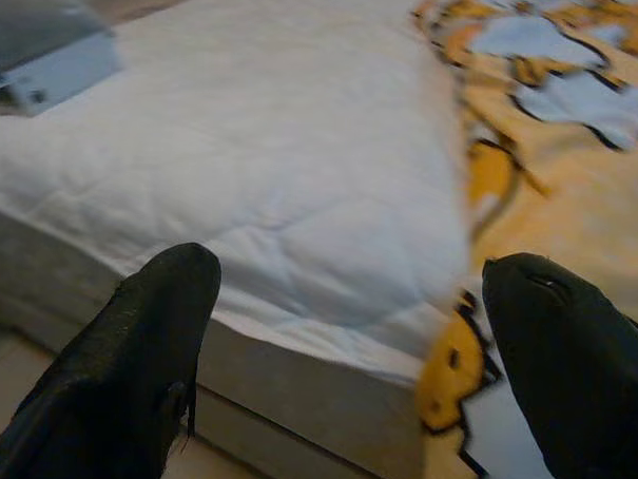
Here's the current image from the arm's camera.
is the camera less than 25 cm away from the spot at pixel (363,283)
nope
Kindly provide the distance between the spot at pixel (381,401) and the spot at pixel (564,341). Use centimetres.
I get 32 cm.
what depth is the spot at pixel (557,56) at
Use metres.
That's 0.45 m.
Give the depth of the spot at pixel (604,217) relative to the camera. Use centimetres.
About 28 cm.
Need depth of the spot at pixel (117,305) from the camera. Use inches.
The camera is 3 in from the spot at pixel (117,305).
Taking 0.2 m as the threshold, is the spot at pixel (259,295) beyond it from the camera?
yep
